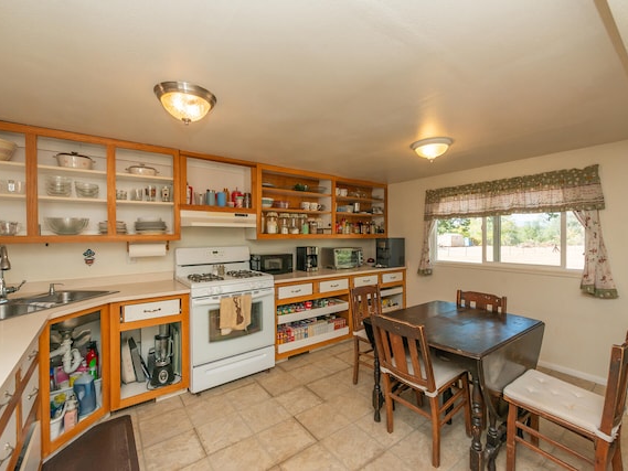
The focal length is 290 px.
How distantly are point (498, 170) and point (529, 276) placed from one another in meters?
1.26

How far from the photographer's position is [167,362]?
2550 millimetres

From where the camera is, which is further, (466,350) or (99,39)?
(466,350)

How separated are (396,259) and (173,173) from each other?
3.19m

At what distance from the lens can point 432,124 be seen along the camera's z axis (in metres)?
2.19

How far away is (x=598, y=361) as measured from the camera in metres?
2.78

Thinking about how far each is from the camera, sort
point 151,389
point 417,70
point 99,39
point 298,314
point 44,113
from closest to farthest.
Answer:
point 99,39 → point 417,70 → point 44,113 → point 151,389 → point 298,314

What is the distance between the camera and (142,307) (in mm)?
2342

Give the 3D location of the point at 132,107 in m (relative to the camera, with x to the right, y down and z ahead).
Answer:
(-1.22, -0.86, 1.91)

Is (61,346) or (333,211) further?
(333,211)

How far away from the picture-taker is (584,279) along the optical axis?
110 inches

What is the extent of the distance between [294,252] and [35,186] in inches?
106

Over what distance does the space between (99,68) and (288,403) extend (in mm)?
2640

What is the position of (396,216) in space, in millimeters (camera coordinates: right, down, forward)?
(1326, -303, 4591)

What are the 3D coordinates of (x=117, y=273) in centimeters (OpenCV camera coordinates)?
(-193, 37, 278)

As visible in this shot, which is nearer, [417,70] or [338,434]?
[417,70]

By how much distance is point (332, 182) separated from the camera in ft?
13.2

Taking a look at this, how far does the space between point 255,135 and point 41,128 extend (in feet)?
5.45

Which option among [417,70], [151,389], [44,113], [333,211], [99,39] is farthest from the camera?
[333,211]

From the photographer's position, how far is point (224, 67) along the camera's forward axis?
1460mm

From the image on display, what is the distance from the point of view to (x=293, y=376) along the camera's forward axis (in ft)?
9.47

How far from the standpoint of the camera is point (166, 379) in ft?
8.19

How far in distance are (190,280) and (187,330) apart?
1.48 feet
